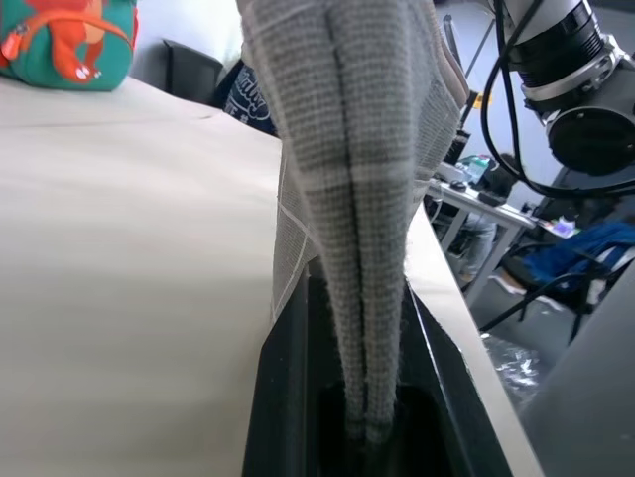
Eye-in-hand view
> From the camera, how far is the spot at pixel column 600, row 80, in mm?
Maybe 292 millimeters.
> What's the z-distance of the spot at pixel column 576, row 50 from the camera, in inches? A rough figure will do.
11 inches from the camera.
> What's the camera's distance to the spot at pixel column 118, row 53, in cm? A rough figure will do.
48 centimeters from the camera.
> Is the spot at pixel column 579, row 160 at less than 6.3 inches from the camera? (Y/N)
N
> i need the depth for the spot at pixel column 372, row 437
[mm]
60 millimeters from the camera.
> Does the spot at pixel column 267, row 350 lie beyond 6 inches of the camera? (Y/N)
N
